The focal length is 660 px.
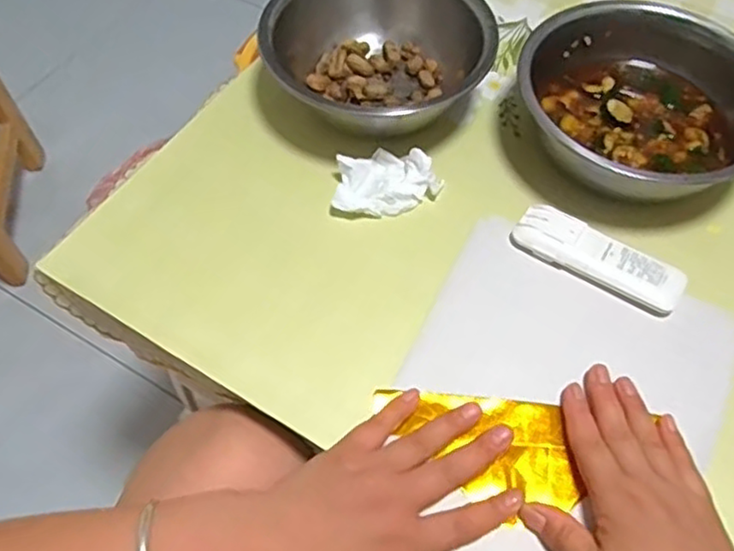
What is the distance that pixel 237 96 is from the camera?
58.3 cm

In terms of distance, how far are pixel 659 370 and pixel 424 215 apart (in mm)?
207

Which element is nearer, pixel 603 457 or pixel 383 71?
pixel 603 457

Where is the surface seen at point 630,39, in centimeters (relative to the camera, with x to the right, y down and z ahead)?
(23.9, -21.3, 59.0)

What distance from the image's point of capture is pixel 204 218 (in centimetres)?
53.4

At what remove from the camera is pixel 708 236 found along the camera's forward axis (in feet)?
1.71

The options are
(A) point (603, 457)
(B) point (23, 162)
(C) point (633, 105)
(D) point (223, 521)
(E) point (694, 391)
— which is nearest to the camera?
(D) point (223, 521)

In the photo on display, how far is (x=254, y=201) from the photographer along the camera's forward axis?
1.789 ft

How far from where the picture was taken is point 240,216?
537 mm

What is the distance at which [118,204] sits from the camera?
53.2 cm

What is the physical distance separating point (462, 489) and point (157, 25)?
145.1 cm

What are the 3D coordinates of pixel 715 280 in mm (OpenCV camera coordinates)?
(270, 4, 505)

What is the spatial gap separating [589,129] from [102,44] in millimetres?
1237

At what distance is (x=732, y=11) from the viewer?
66.3cm

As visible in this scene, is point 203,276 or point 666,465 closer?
point 666,465

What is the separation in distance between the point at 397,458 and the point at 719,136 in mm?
388

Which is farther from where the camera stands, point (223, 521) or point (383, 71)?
point (383, 71)

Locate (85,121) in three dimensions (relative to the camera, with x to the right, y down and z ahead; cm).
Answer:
(-57.2, -31.5, 135.5)

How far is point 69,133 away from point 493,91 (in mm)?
1038

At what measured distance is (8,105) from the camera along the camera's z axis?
108.2 centimetres

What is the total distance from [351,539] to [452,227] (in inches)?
10.17

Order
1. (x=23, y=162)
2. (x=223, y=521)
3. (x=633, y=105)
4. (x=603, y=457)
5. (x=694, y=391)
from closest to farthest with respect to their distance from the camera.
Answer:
(x=223, y=521) < (x=603, y=457) < (x=694, y=391) < (x=633, y=105) < (x=23, y=162)

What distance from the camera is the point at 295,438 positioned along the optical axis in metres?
0.47
